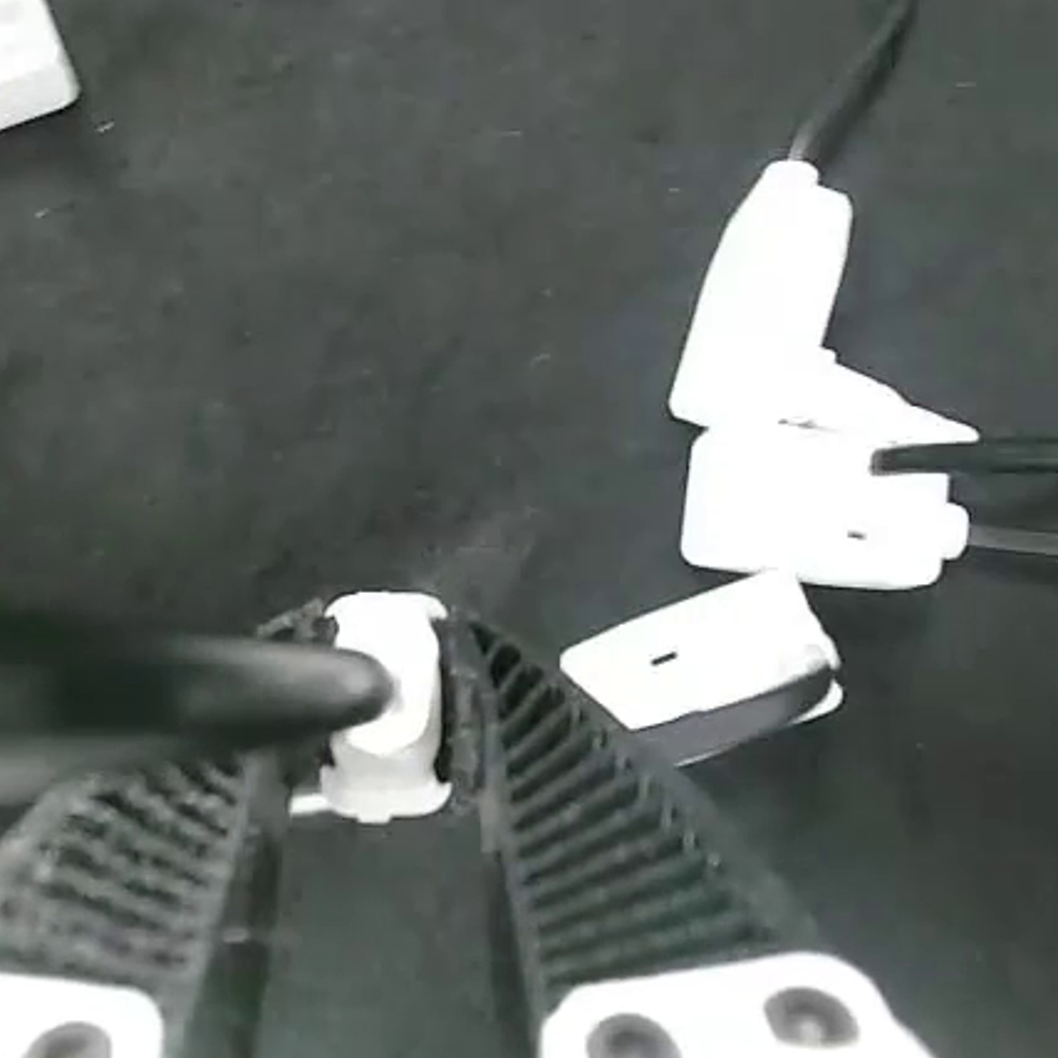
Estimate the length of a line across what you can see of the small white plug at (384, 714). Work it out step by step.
Physical span ≈ 2.8 cm
Endpoints: (384, 593), (384, 821)
Span in the image = 821 − 593 = 228 px
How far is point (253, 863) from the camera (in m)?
0.096
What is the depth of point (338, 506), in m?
0.245
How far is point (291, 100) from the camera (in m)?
0.261
